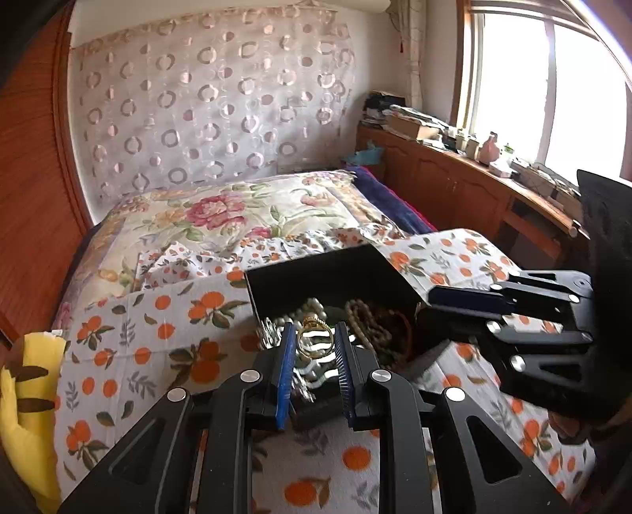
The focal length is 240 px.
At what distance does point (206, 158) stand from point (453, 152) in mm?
1827

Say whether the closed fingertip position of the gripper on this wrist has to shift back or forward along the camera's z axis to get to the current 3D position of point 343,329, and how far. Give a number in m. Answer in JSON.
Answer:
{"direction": "back", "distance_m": 0.018}

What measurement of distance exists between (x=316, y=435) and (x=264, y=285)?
0.132 m

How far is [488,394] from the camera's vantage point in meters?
0.165

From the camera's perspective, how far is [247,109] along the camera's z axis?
152.5 cm

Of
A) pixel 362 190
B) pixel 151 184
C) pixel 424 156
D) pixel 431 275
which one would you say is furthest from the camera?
pixel 151 184

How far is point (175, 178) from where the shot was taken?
5.325 ft

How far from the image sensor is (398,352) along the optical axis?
189mm

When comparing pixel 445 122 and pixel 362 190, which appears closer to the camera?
pixel 362 190

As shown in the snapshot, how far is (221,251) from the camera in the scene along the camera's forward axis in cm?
75.2

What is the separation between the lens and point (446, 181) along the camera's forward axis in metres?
1.286

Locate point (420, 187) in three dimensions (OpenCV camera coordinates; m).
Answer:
(0.730, -0.564, 1.505)

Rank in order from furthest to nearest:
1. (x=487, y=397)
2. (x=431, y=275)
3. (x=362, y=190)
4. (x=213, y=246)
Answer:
(x=362, y=190), (x=213, y=246), (x=431, y=275), (x=487, y=397)

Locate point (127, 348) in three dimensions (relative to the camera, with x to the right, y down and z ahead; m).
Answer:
(-0.193, 0.081, 0.185)

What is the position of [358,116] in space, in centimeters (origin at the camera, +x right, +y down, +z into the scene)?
(39.0, -138.0, 186.9)

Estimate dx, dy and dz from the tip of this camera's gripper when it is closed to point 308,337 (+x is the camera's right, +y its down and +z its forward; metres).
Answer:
(-0.005, 0.017, 0.050)

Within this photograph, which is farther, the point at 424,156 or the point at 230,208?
the point at 424,156

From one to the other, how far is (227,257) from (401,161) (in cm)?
148.5

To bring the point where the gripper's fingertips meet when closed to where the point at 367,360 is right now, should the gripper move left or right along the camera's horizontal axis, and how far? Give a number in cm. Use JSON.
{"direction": "right", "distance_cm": 2.1}

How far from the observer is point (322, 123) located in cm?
179.1

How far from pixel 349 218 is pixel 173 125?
1.539 metres

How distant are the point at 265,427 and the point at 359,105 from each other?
2.334 m

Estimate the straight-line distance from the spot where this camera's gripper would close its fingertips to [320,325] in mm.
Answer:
58

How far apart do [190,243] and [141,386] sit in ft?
2.329

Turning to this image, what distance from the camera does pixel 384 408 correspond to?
0.065m

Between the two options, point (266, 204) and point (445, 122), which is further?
point (445, 122)

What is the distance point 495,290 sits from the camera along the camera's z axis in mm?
128
